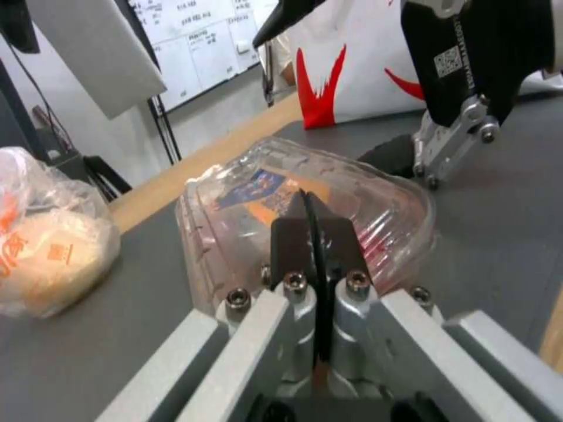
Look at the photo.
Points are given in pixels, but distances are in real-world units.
Going straight from the spot at column 132, row 125 to the spot at column 241, row 74 covers 1133 millimetres.
Going straight from the spot at column 465, row 185 to the spot at column 152, row 80 covers 1617 millimetres.
Going straight from the spot at column 391, row 70 to the spot at column 336, row 54 covers 65 millimetres.
The distance from the camera to the spot at column 391, row 70 comes out to 273 millimetres.
The distance between the lens and the spot at column 7, row 166 is 227 millimetres.
Comparing the spot at column 241, row 74 and the spot at column 336, row 54, the smaller distance from the camera belongs to the spot at column 336, row 54.
The extra depth of the spot at column 132, row 125 over the spot at column 465, row 185 is 2342 millimetres.
